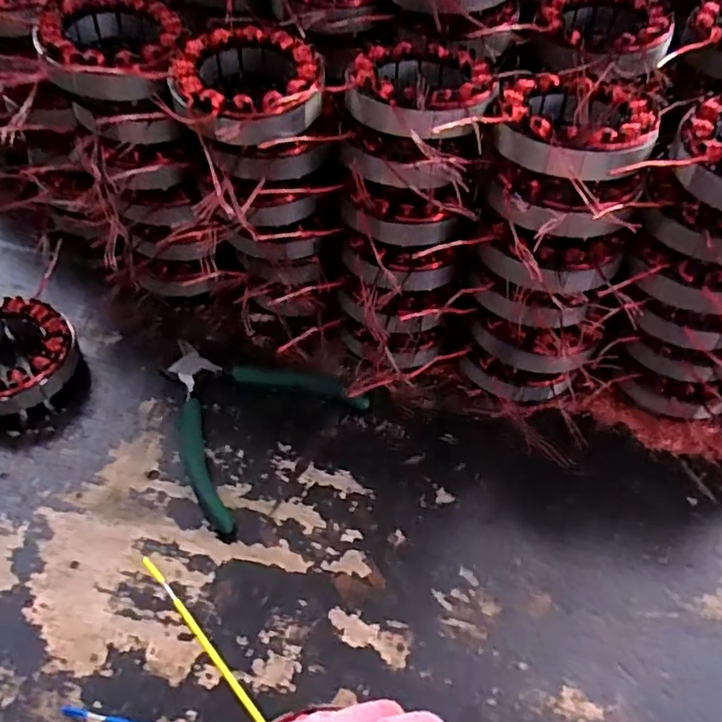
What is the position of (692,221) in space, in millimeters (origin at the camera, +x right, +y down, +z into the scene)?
(175, -74, 324)

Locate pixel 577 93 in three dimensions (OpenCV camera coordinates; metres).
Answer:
(0.127, -0.158, 0.360)

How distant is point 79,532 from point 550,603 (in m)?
0.275

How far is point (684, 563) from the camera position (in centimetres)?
36.3

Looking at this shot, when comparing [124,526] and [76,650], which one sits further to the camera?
[124,526]

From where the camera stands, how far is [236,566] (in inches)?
13.86

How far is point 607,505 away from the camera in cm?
38.6

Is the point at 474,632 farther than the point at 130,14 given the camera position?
No

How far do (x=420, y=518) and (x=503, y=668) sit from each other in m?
0.092

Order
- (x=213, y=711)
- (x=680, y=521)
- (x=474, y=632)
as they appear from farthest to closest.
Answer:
(x=680, y=521)
(x=474, y=632)
(x=213, y=711)

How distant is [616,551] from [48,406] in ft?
1.240

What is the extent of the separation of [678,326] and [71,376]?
40.2 centimetres

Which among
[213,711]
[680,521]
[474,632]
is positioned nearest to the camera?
[213,711]

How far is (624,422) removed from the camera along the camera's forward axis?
0.423 meters

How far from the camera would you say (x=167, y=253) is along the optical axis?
1.508ft

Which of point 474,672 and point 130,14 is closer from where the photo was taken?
point 474,672

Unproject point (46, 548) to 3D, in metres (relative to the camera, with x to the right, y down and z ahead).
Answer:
(-0.180, 0.107, 0.351)

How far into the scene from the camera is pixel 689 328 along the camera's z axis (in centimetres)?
36.6

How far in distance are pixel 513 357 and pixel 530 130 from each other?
0.145 metres

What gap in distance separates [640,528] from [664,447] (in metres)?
0.065

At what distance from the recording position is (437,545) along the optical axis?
14.28 inches

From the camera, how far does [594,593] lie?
350mm

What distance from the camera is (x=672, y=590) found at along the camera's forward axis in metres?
0.352
